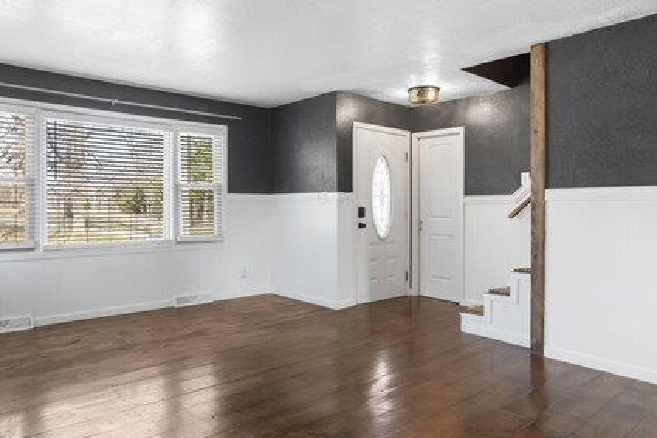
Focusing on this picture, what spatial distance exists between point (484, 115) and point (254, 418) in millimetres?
4405

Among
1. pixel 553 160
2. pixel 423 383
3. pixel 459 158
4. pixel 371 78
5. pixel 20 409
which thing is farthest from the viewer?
pixel 459 158

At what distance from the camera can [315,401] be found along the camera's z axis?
293 centimetres

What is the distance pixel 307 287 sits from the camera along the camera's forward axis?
5841 mm

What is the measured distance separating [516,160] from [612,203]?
6.10ft

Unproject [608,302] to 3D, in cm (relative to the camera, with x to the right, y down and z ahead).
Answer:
(204, 61, 365)

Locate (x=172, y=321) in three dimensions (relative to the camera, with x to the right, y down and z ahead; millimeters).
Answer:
(-1634, 1065, 4827)

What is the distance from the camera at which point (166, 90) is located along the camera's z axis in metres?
5.33

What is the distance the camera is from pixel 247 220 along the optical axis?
6132 millimetres

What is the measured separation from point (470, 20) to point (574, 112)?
1.10m

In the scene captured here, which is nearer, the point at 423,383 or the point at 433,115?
the point at 423,383

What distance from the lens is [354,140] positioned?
18.4 ft

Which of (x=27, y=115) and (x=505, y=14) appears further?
(x=27, y=115)

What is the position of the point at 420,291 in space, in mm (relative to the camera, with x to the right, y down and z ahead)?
(1194, 956, 6352)

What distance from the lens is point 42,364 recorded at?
11.3 ft

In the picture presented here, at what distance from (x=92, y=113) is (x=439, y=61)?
355 centimetres

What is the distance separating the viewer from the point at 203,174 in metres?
5.73

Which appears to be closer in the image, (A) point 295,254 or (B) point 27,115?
(B) point 27,115

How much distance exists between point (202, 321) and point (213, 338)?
25.9 inches

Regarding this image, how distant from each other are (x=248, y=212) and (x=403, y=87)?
249 centimetres

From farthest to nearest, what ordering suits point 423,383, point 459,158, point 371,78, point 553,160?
1. point 459,158
2. point 371,78
3. point 553,160
4. point 423,383

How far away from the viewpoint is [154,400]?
289 cm

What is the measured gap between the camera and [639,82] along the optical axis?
3473 mm
